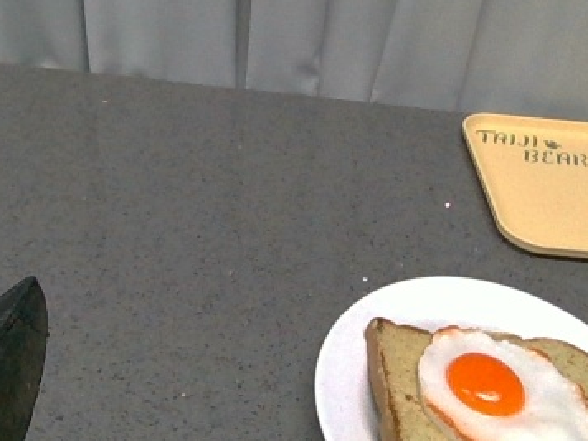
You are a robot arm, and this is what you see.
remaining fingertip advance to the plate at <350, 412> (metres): 0.176
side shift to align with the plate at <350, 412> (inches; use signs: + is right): 1.7
